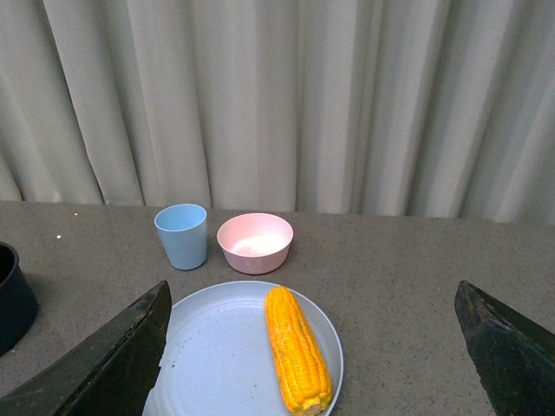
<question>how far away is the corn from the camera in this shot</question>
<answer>33.0 cm</answer>
